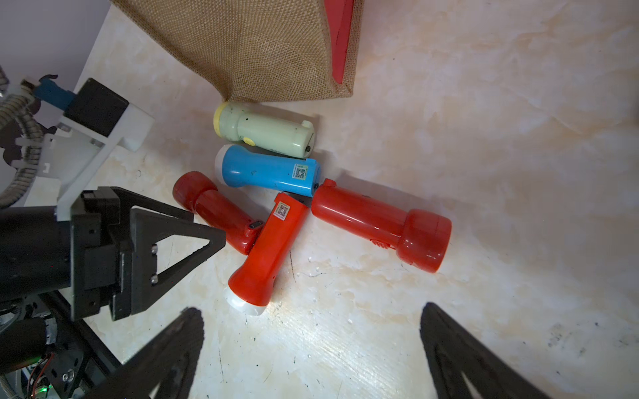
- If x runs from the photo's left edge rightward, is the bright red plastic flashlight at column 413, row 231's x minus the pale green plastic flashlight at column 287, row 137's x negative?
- no
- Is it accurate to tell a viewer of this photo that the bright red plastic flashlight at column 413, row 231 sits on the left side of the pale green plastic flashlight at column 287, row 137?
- no
